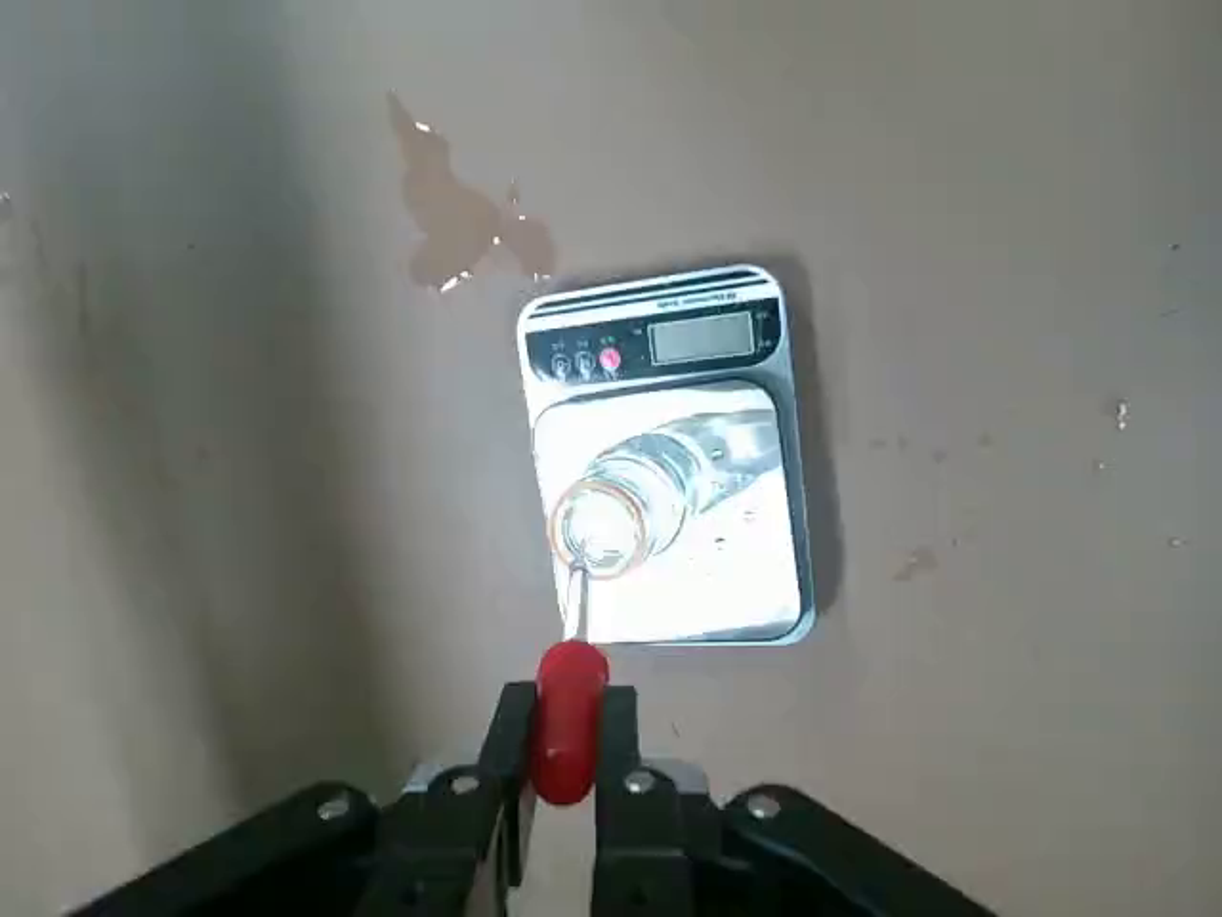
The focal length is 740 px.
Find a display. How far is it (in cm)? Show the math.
Pixel: (701, 341)
Edges: (651, 345), (752, 333)
Size in the image = √((752 − 651)² + (345 − 333)²) = 102 px
Real size ≈ 5.3 cm
Distance = focal length × real size ÷ size in the image = 740 × 5.3 ÷ 102 = 38.5 cm
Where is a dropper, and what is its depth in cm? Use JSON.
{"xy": [568, 736], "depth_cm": 13.5}
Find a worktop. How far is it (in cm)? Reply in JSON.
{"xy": [991, 726], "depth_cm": 40.2}
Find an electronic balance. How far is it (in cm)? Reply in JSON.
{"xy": [736, 593], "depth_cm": 39.6}
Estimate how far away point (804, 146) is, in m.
0.370
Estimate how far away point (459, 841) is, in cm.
9.4
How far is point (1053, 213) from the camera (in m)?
0.343
